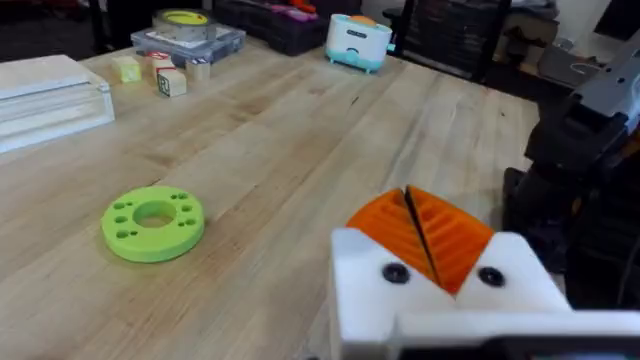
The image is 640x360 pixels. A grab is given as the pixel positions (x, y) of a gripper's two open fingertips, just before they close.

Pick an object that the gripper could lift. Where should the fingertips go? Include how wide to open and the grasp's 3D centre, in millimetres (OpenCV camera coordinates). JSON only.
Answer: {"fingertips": [[152, 279], [155, 222]], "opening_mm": 68, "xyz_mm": [-148, 59, 330]}

